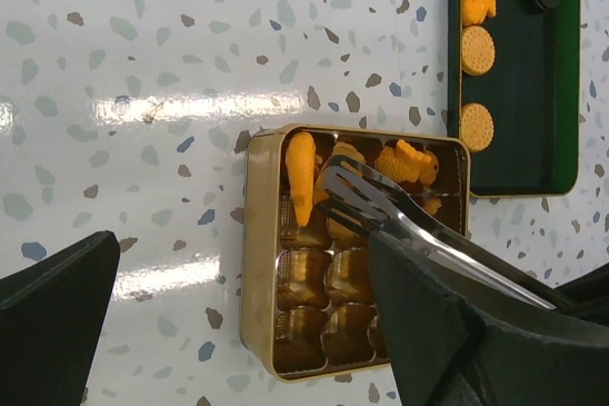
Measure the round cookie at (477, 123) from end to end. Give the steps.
Physical span ~ 4.7 cm
Edge pixels: (477, 104), (477, 151)
Apparent span = 151 - 104 = 47 px
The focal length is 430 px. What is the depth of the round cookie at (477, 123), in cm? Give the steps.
Depth = focal length * physical span / apparent span = 430 * 4.7 / 47 = 43.0 cm
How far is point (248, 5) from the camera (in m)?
0.345
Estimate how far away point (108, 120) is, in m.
0.304
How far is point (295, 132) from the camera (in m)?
0.300
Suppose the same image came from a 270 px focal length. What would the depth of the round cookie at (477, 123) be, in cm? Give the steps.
Depth = focal length * physical span / apparent span = 270 * 4.7 / 47 = 27.0 cm
